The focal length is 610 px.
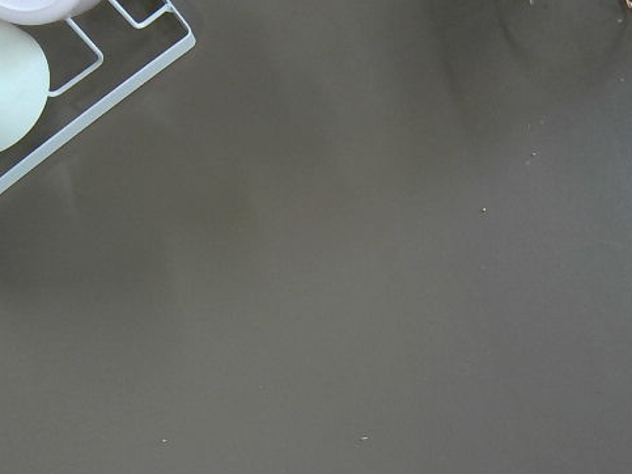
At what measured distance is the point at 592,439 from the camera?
364 mm

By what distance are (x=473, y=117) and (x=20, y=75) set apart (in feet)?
0.880

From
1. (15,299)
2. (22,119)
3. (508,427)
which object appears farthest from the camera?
(15,299)

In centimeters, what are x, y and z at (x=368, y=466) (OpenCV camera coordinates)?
(3.2, 14.0, 36.8)

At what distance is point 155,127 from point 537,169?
252mm

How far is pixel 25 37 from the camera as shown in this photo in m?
0.316

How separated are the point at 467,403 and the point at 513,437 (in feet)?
0.109

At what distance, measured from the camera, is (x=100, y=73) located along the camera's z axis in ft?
1.358

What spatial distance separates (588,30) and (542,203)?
0.403 feet

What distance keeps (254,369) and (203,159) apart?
142 mm

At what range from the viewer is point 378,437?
370 mm

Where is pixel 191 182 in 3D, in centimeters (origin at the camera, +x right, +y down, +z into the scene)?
(-8.2, -3.6, 40.2)

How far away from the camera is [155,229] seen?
397 mm

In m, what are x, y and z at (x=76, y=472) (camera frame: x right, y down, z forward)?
(-0.150, 0.147, 0.375)

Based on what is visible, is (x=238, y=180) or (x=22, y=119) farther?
(x=238, y=180)

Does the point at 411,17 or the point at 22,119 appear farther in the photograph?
the point at 411,17

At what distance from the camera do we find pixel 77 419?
380mm

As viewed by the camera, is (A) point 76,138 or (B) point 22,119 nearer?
(B) point 22,119

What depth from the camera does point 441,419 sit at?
1.213ft

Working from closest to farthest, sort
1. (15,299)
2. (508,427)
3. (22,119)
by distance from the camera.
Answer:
(22,119) → (508,427) → (15,299)

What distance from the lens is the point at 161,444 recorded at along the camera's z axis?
37.6cm

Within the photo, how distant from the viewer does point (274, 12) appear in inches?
16.44

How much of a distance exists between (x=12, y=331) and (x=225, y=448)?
0.516ft
